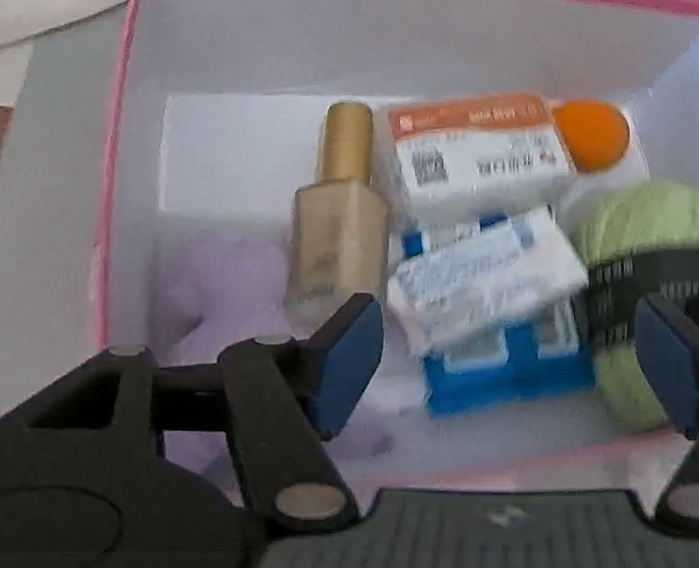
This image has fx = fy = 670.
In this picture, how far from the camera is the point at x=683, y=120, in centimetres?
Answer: 32 centimetres
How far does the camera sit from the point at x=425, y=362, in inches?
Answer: 12 inches
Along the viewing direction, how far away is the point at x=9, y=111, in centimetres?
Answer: 31 centimetres
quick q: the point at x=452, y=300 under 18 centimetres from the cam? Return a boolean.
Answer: false
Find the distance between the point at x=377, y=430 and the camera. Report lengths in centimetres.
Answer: 28 centimetres
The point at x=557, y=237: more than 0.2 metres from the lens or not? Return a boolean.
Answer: true
